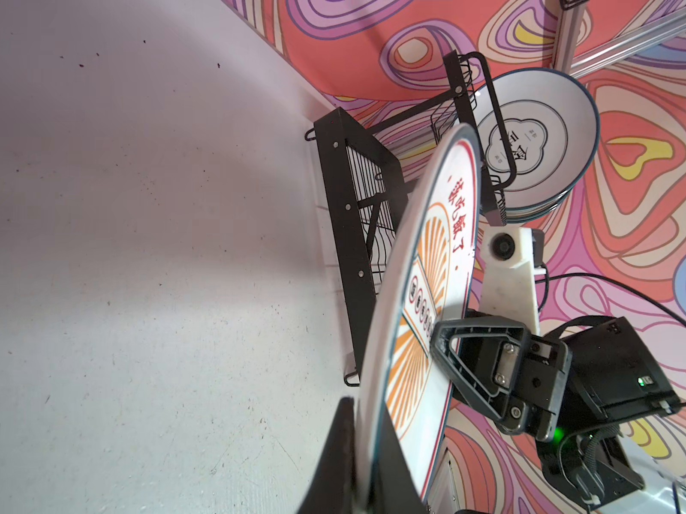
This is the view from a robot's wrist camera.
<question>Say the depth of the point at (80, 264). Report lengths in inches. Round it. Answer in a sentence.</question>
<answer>That's 8 inches.</answer>
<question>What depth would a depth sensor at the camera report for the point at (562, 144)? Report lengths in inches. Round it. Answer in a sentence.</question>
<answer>That's 15 inches.</answer>
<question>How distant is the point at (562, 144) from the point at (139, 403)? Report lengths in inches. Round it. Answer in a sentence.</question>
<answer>They're about 21 inches apart.</answer>
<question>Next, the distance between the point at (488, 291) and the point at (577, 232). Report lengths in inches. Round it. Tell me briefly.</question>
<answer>Straight line: 21 inches.</answer>
